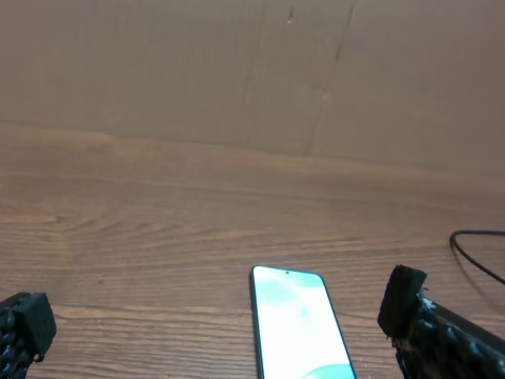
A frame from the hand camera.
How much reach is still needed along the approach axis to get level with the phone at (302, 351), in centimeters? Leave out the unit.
12
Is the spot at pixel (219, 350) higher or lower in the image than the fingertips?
Lower.
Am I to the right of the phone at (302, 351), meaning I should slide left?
Nope.
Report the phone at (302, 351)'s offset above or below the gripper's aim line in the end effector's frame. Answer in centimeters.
down: 16
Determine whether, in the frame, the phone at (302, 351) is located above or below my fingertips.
Below.
